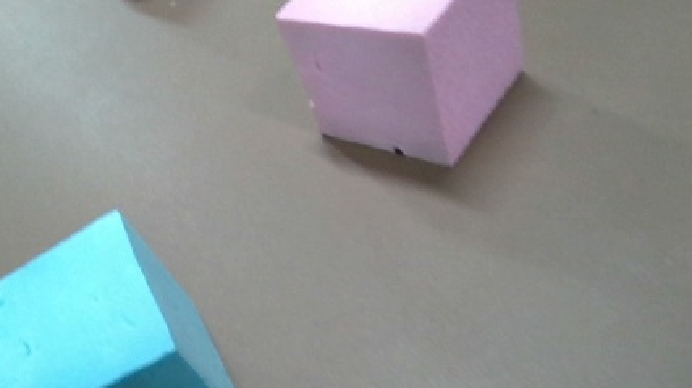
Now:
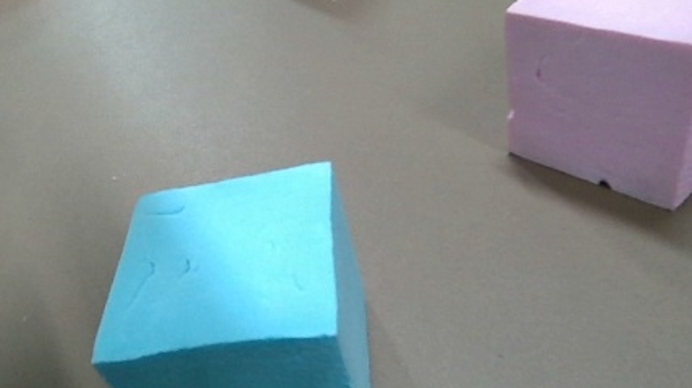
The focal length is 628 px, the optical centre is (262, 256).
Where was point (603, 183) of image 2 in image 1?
[397, 150]
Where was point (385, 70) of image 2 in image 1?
[218, 70]
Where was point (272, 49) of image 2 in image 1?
[119, 64]
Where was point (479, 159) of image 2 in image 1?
[298, 145]
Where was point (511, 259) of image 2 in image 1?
[324, 235]
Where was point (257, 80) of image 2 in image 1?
[107, 98]
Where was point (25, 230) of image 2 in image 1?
out of view
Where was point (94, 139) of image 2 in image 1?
out of view
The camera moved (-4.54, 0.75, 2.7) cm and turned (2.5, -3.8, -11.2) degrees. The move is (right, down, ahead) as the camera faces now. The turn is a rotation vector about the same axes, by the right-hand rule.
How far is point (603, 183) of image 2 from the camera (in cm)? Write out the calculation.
Same point in image 1: (397, 150)
Lens distortion: small
Corrected for the turn = (397, 150) rotated by (-2.5, 3.8, 11.2) degrees = (456, 209)
Parallax in x = 456 - 603 = -147 px
Pixels from centre = 456 - 262 = 194 px
Depth = (focal length × move right - pixels from centre × move ahead) / parallax = (628 × (-4.54) - 194 × 2.7) / (-147) = (-2851.12 - 523.8) / (-147) = -3374.92 / (-147) = 23.0 cm
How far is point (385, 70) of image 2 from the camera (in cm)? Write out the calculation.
Same point in image 1: (218, 70)
Lens distortion: small
Corrected for the turn = (218, 70) rotated by (-2.5, 3.8, 11.2) degrees = (294, 98)
Parallax in x = 294 - 385 = -91 px
Pixels from centre = 294 - 262 = 32 px
Depth = (focal length × move right - pixels from centre × move ahead) / parallax = (628 × (-4.54) - 32 × 2.7) / (-91) = (-2851.12 - 86.4) / (-91) = -2937.52 / (-91) = 32.3 cm
